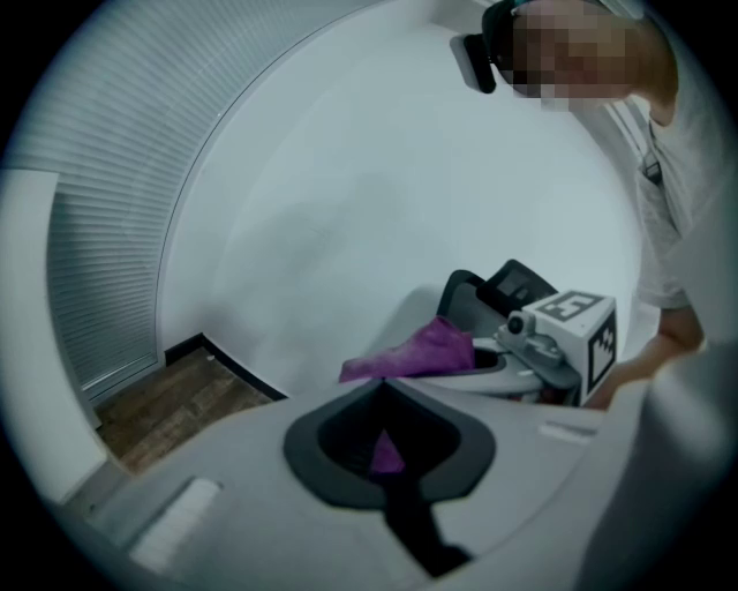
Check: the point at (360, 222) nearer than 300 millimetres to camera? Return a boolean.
false

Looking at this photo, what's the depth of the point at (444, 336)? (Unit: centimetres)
15.7 centimetres

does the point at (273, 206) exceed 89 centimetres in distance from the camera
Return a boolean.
false

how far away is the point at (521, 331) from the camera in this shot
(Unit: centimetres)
13.9 centimetres

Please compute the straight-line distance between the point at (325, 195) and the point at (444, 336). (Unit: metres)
0.706 metres

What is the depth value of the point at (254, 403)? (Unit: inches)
27.9 inches

